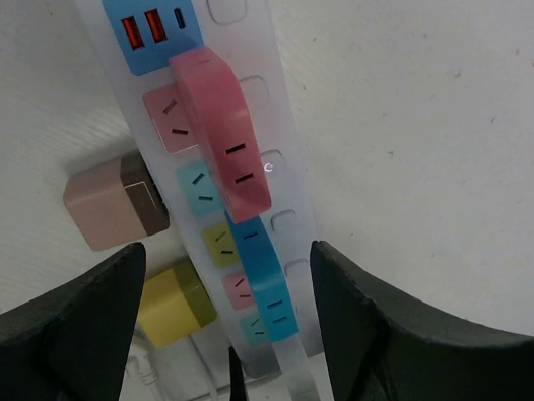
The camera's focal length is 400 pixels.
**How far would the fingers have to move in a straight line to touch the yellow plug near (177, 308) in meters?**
0.115 m

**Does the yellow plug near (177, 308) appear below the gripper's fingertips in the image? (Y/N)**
Y

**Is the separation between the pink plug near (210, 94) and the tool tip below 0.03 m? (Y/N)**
N

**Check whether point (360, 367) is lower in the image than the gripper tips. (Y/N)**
Y

